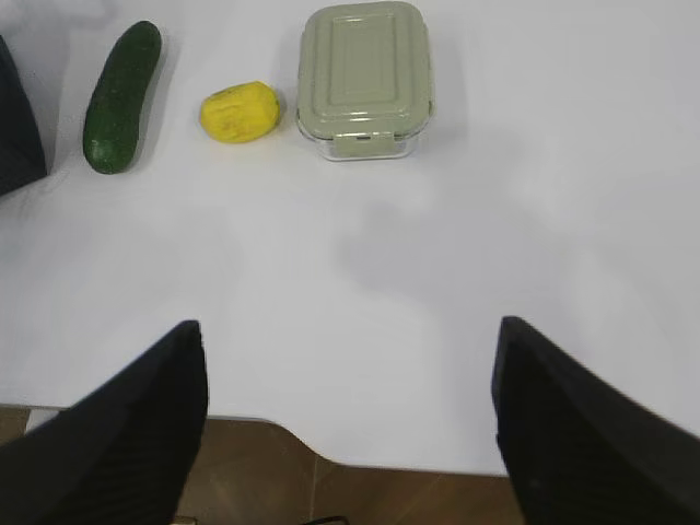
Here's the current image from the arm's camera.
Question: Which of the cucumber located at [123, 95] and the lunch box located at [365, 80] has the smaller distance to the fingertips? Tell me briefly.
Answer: The lunch box sits closer.

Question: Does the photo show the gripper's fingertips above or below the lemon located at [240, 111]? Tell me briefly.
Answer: In the photo, the gripper's fingertips are below the lemon located at [240, 111].

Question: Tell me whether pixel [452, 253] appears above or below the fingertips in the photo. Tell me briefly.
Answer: In the photo, pixel [452, 253] is above the fingertips.

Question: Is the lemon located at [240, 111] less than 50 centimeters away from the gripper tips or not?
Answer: yes

